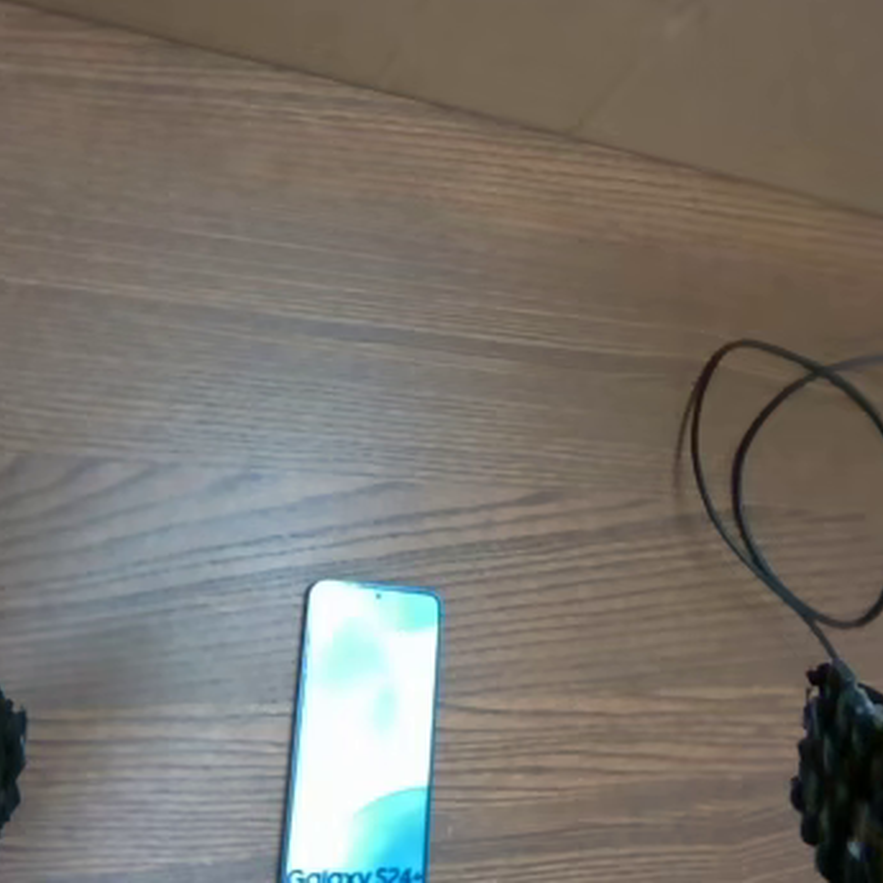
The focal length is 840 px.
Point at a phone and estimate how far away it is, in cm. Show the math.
Position in the image: (367, 700)
Opposite edges: (295, 730), (433, 740)
Size in pixels = √((433 - 295)² + (740 - 730)²) = 138 px
Real size ≈ 7.4 cm
Depth = focal length × real size / size in pixels = 840 × 7.4 / 138 = 45.0 cm
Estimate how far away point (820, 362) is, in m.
0.635
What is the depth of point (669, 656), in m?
0.522
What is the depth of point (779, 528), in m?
0.580
